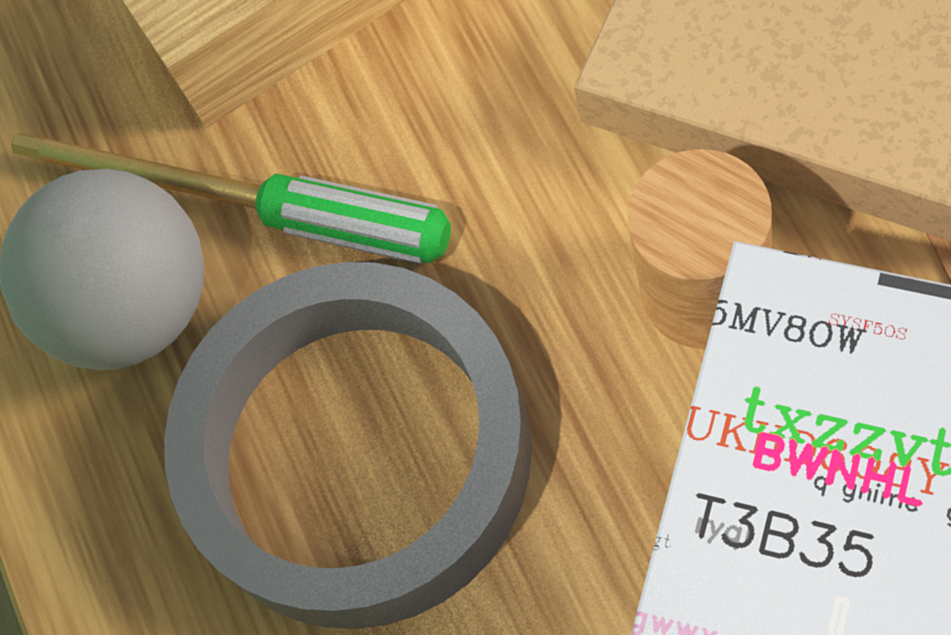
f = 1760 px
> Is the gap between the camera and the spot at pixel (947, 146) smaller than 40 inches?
Yes.
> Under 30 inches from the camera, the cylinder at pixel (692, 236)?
Yes.
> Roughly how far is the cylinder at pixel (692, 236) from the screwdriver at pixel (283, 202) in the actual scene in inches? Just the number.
5.0
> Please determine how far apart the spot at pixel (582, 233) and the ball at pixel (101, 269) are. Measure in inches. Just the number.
5.4
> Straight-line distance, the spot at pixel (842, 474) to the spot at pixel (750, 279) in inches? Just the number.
2.1
